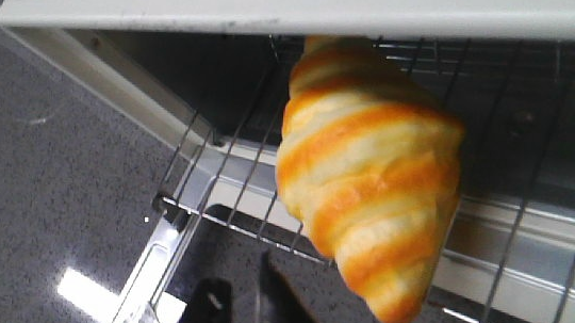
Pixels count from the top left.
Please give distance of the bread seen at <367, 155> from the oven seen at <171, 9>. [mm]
Just about 91 millimetres.

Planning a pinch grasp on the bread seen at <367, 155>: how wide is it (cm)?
Maybe 7.5 centimetres.

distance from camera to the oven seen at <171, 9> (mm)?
Roughly 173 millimetres from the viewpoint.

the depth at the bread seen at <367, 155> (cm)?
It's 20.1 centimetres away.

